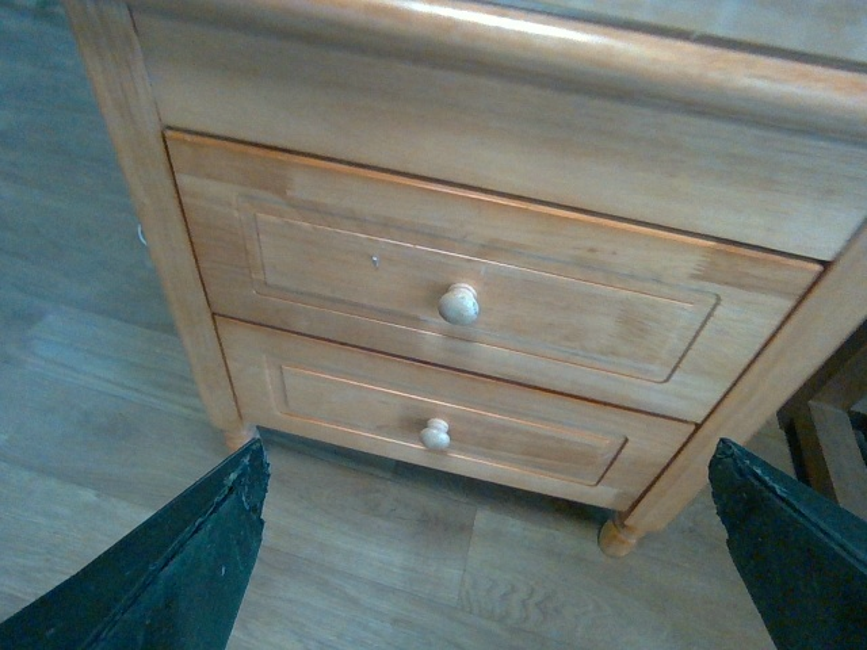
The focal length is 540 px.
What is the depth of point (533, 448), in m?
0.45
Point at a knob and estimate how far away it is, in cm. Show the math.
Position in the image: (458, 305)
Edge pixels: (458, 283), (458, 324)
Apparent size = 324 - 283 = 41 px
True size: about 2.5 cm
Distance from the camera = focal length * true size / apparent size = 540 * 2.5 / 41 = 32.9 cm
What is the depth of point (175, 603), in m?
0.07
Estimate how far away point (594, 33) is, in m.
0.22
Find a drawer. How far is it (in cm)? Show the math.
Position in the image: (335, 393)
Edge pixels: (230, 370), (659, 468)
Apparent size = sqrt((659 - 230)^2 + (468 - 370)^2) = 440 px
True size: about 36.7 cm
Distance from the camera = focal length * true size / apparent size = 540 * 36.7 / 440 = 45.0 cm
